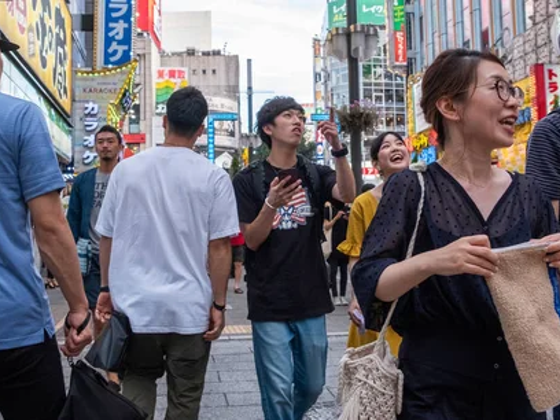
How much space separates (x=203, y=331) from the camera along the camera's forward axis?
3.27 meters

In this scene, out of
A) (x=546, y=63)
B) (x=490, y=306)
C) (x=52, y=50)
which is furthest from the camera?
(x=546, y=63)

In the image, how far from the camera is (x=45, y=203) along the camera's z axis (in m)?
2.40

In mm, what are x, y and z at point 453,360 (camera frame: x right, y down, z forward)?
(459, 397, 1930)

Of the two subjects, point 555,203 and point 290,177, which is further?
point 290,177

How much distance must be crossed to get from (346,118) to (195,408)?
5283 mm

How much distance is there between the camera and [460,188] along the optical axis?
2.02 meters

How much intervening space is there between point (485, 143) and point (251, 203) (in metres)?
2.04

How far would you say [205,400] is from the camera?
520 cm

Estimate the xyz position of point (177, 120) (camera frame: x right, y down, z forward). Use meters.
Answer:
(-0.49, -0.43, 3.51)

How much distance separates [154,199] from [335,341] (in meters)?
4.53

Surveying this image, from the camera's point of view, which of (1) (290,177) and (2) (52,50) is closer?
(1) (290,177)

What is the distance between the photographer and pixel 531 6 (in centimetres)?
2747

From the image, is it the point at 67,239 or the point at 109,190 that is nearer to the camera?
the point at 67,239

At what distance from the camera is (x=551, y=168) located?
2.38m

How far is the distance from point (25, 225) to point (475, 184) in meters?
1.44

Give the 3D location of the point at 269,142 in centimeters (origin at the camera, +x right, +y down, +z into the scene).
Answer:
(-6, -39, 419)

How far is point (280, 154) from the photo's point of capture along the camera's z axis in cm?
406

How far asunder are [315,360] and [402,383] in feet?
6.10

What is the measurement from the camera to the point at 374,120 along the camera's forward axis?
8200 mm

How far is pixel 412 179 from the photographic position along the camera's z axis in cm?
203

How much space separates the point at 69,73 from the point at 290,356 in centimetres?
1882

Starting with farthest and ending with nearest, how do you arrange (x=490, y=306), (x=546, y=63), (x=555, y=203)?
(x=546, y=63), (x=555, y=203), (x=490, y=306)
